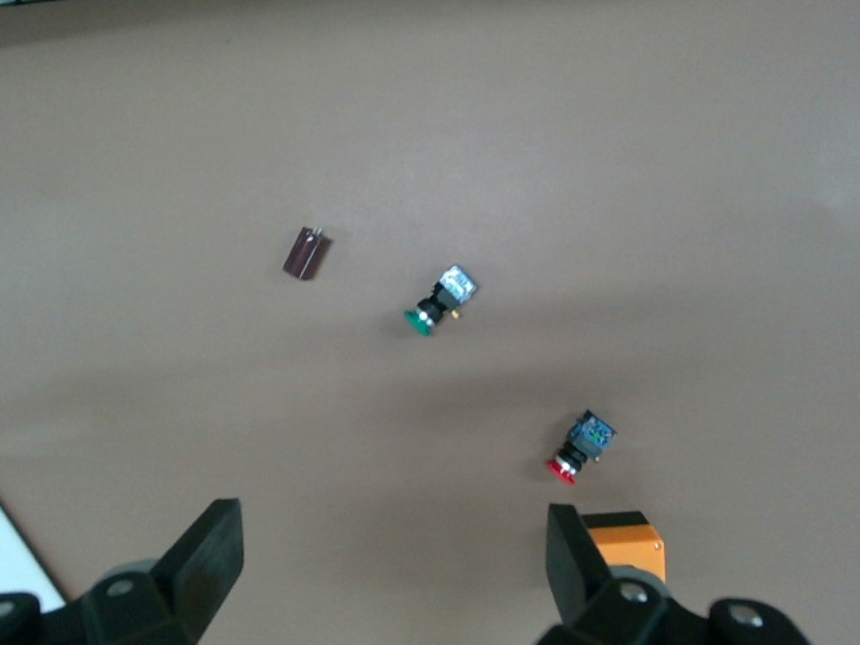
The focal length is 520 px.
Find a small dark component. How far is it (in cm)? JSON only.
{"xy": [312, 245], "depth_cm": 54.0}
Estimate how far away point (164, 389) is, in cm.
59.8
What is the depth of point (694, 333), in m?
0.558
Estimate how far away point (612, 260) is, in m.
0.551
